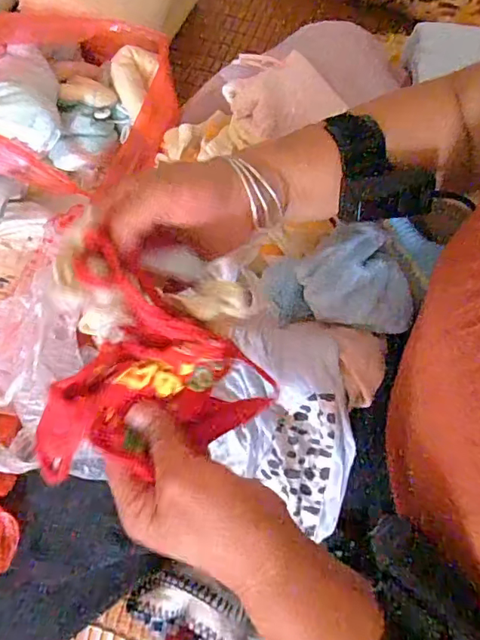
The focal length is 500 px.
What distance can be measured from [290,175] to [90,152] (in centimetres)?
26.7

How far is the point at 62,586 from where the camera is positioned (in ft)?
1.81

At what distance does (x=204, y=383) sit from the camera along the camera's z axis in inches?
13.07

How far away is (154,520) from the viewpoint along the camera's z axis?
30.1cm

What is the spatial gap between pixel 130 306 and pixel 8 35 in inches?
15.39

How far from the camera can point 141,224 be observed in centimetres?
31.1

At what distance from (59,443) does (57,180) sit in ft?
1.01

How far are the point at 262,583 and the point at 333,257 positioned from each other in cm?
22.6

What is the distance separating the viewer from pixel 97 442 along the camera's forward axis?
319 mm

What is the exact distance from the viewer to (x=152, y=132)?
54.2 cm

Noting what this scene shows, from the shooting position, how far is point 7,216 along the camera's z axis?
534 mm

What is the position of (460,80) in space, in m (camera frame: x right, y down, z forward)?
(0.168, -0.183, 0.352)

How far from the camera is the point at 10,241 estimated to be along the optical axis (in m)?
0.53

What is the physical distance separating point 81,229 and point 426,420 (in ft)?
0.81

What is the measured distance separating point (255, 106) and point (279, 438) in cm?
27.8

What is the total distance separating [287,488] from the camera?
1.342 ft

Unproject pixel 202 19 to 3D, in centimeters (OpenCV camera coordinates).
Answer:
(-6.1, -48.7, 74.1)

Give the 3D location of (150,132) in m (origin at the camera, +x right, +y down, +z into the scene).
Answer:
(-0.101, -0.214, 0.541)
